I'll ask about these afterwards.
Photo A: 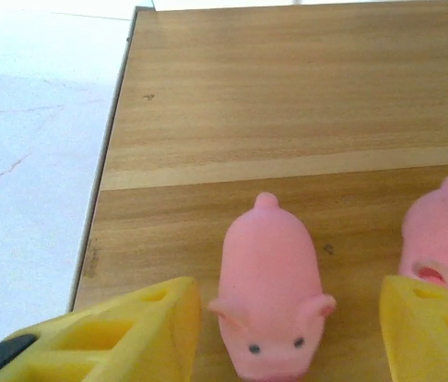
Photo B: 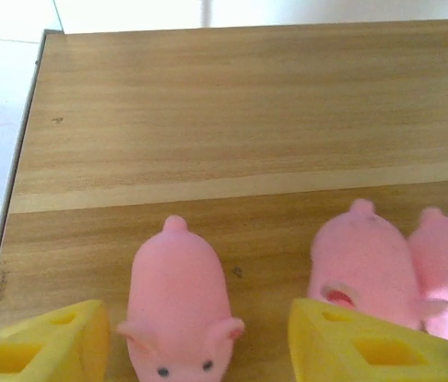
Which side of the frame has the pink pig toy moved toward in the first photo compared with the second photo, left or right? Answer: Right.
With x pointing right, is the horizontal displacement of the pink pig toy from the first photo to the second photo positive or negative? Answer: Negative.
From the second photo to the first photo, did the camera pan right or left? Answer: Left.
